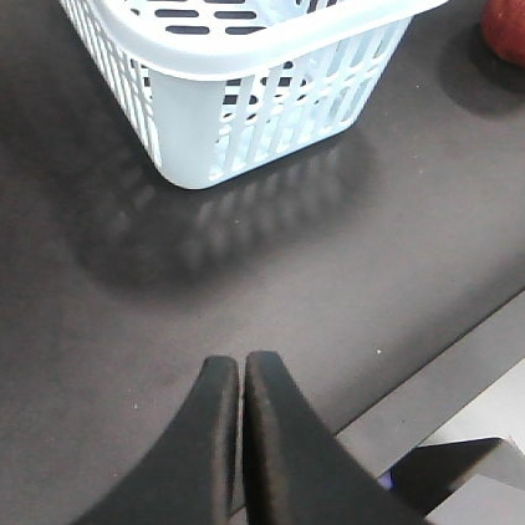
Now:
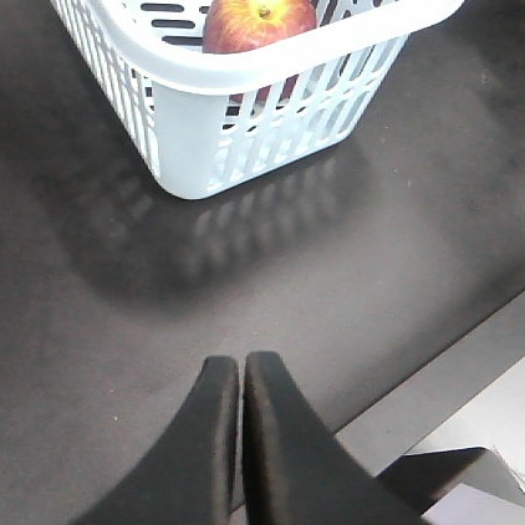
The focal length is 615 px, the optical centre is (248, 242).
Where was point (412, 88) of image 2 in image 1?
[421, 76]
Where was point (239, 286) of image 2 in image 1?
[250, 279]
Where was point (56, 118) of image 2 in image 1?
[64, 113]
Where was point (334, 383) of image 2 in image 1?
[346, 374]
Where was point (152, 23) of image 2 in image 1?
[155, 12]
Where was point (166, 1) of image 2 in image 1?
out of view
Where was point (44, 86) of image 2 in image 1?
[51, 81]
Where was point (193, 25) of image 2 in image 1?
[197, 14]
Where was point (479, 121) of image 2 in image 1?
[489, 108]
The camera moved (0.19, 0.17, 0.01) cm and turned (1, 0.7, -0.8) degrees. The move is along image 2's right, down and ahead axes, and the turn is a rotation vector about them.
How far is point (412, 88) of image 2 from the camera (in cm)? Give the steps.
Match in image 1: (421, 76)
Lens distortion: small
With the camera's turn undone = (421, 76) rotated by (-1, -0.7, 0.8) degrees = (414, 90)
Disparity in x = 414 − 412 = 2 px, too small to triangulate
Depth by eye ≈ 46.9 cm
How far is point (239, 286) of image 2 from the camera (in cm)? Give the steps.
Match in image 1: (250, 279)
Lens distortion: small
With the camera's turn undone = (250, 279) rotated by (-1, -0.7, 0.8) degrees = (242, 290)
Disparity in y = 290 − 286 = 4 px, too small to triangulate
Depth by eye ≈ 37.3 cm
